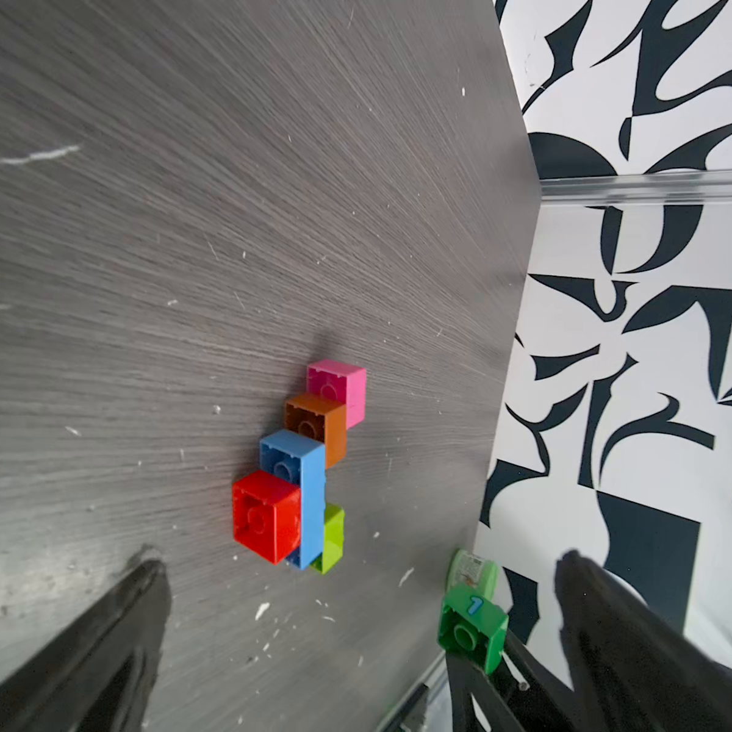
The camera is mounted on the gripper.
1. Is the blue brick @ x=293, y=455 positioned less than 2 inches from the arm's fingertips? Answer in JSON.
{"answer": false}
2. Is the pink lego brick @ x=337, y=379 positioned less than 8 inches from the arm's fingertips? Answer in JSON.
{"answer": true}
